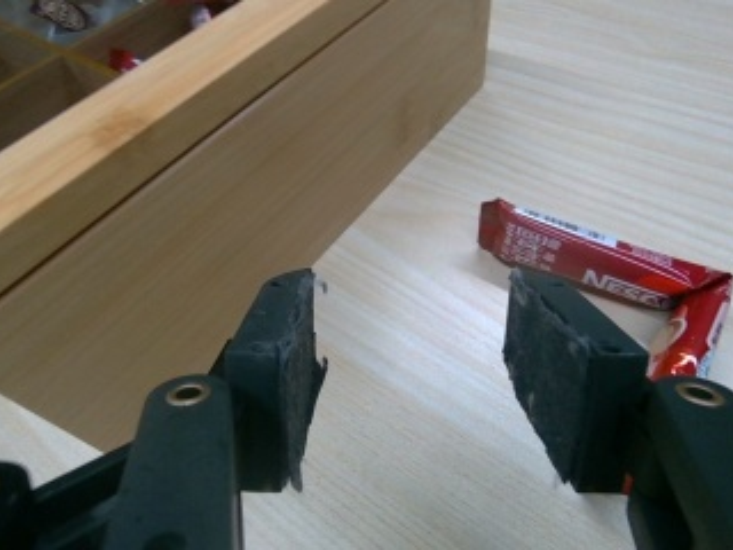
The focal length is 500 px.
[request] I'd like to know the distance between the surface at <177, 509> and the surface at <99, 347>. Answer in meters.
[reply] roughly 0.093m
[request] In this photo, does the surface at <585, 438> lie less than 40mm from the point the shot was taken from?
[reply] no
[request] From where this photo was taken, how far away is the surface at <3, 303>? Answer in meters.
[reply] roughly 0.102m
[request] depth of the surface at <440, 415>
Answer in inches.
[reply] roughly 6.1in
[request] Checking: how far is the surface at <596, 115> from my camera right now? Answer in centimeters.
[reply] roughly 23.0cm
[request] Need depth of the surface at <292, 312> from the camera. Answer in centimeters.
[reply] roughly 8.2cm
